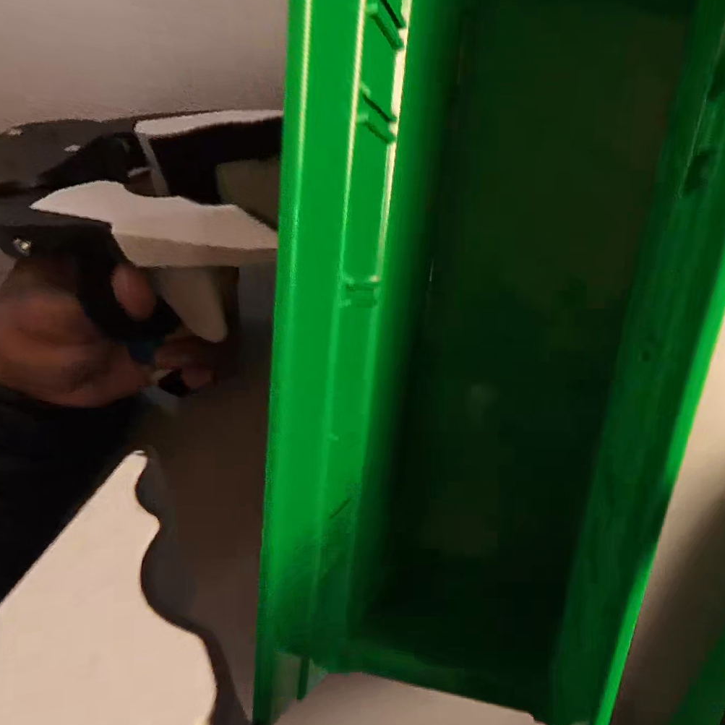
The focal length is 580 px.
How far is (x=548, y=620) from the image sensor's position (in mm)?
210

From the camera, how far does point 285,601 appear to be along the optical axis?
0.554 feet

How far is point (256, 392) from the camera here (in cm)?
38.4

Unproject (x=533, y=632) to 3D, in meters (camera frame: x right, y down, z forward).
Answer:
(0.067, 0.106, 0.205)

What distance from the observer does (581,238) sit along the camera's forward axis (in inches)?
8.49

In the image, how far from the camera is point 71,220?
9.54 inches

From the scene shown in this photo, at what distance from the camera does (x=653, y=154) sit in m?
0.204

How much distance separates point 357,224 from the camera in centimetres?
17.8

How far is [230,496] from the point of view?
38.3 cm

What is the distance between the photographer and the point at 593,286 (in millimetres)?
214
